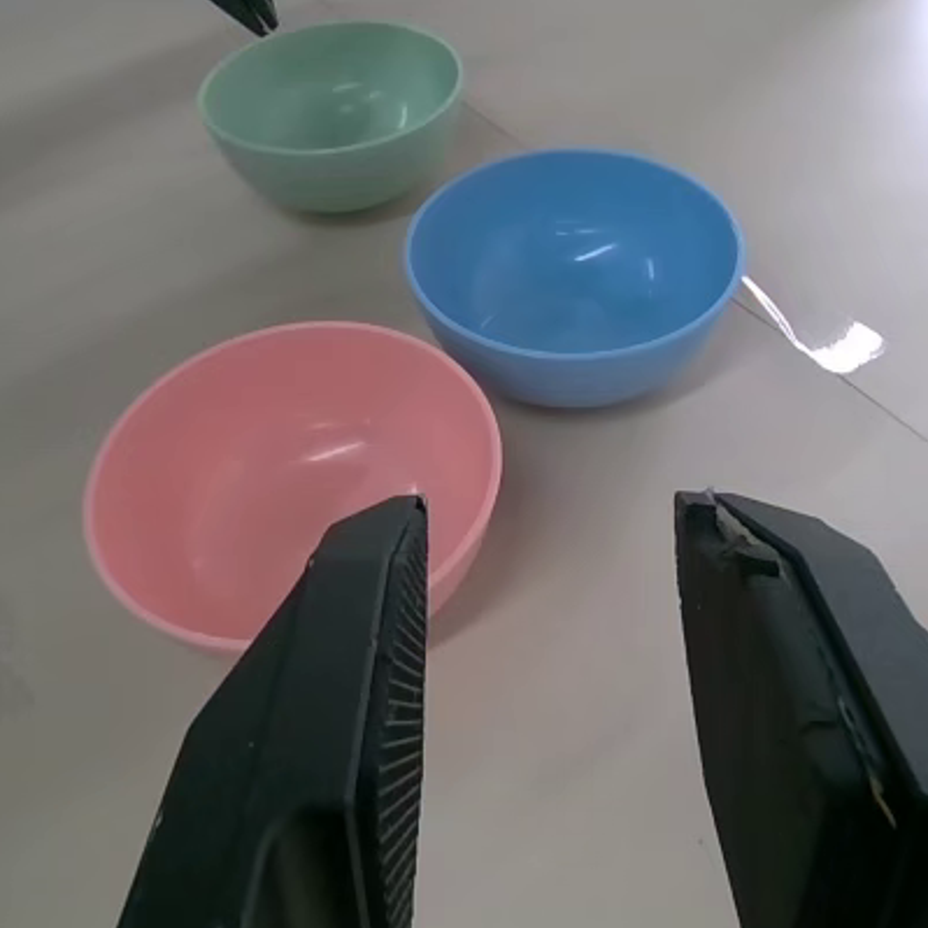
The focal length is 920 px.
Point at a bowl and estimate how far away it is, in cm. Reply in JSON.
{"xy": [331, 98], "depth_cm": 50.2}
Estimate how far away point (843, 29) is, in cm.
57.8
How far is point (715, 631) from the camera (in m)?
0.08
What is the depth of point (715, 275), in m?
0.37
